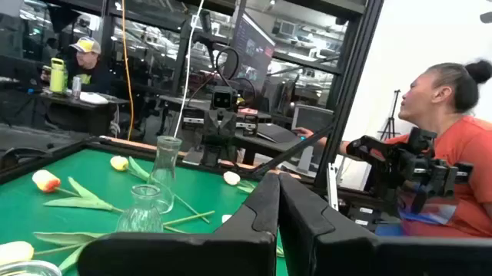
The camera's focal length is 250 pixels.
If the leaf at (x=58, y=238) and the thin pale-green stem at (x=197, y=215) got mixed up and traded places, where would the leaf at (x=58, y=238) sit relative to the thin pale-green stem at (x=197, y=215) afterward, left or right?
Answer: right
If the thin pale-green stem at (x=197, y=215) were pushed toward the right edge of the photo, would it get horizontally farther from the leaf at (x=58, y=238)?
Answer: yes
When painting this scene from back to front, would the thin pale-green stem at (x=197, y=215) be painted after the leaf at (x=58, y=238)?
Answer: no
